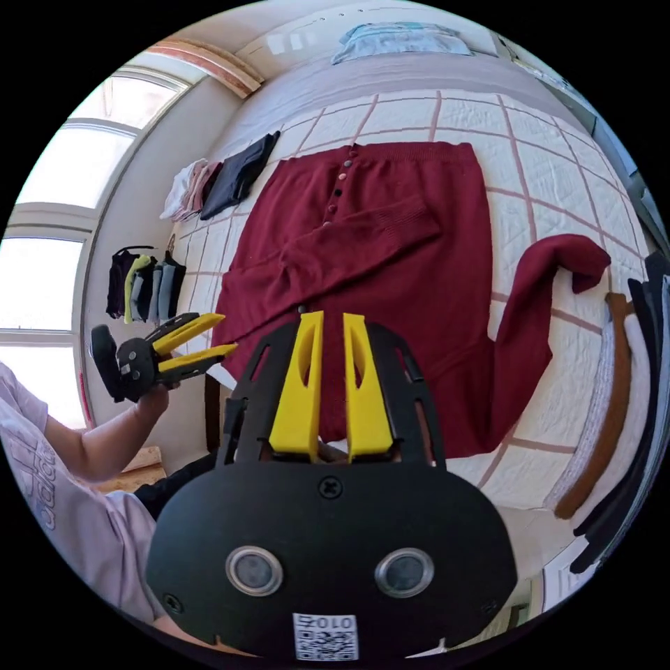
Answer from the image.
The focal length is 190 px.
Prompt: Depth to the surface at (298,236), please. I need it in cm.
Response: 31.1 centimetres

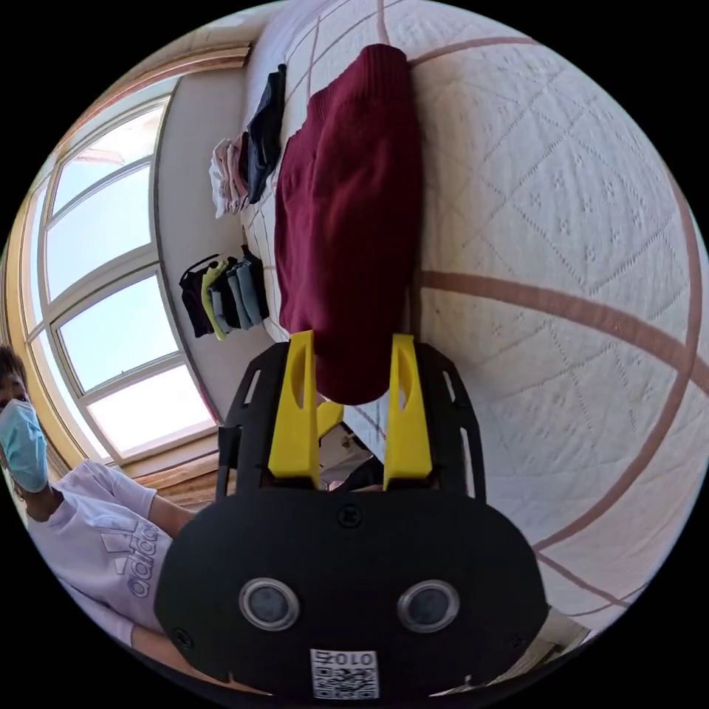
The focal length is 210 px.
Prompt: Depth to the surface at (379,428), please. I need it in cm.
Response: 24.3 centimetres

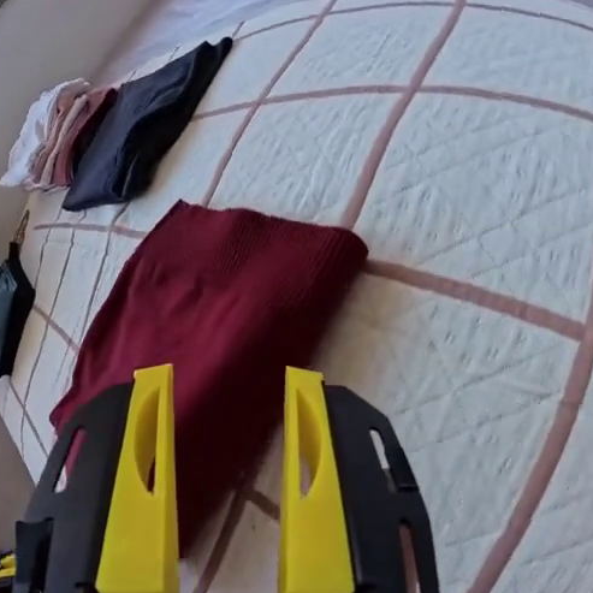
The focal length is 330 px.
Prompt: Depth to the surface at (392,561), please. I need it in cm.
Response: 5.5 centimetres

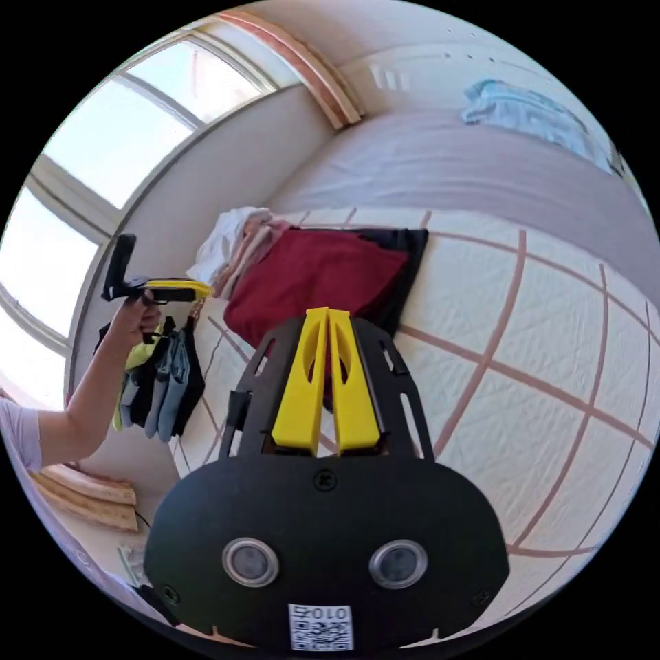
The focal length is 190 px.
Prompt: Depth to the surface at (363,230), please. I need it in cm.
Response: 30.6 centimetres

